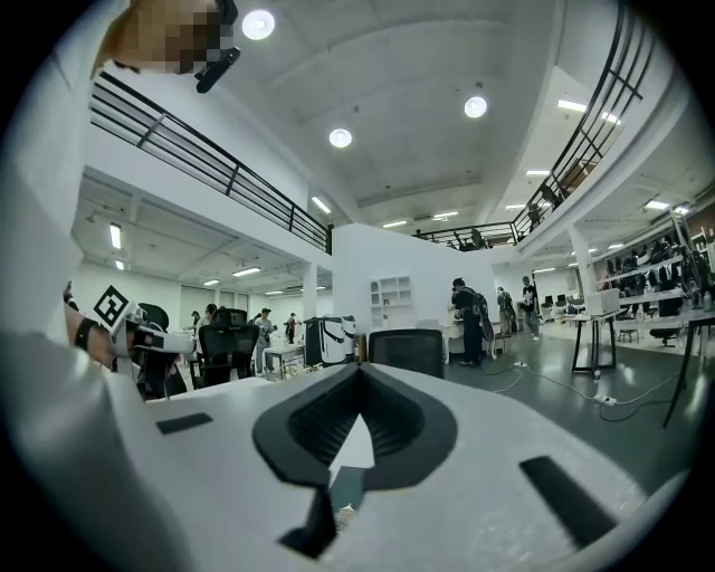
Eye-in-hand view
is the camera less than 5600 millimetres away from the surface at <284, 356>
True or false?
True
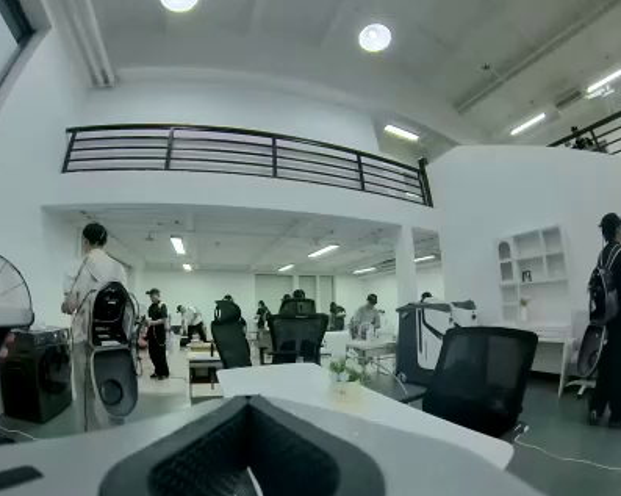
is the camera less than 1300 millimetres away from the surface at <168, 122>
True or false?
False
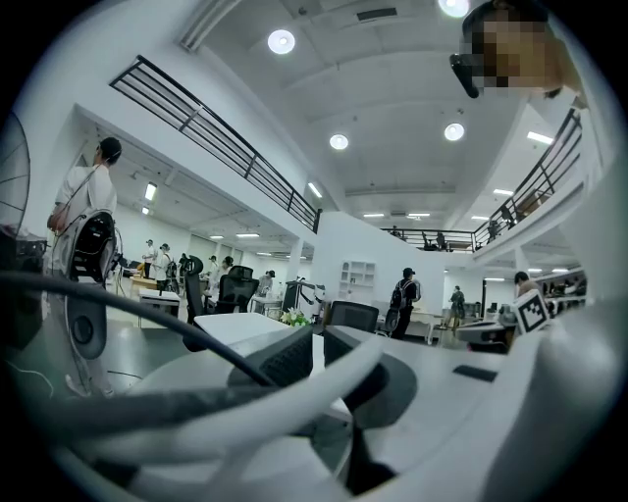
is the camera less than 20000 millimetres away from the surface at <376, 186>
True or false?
True
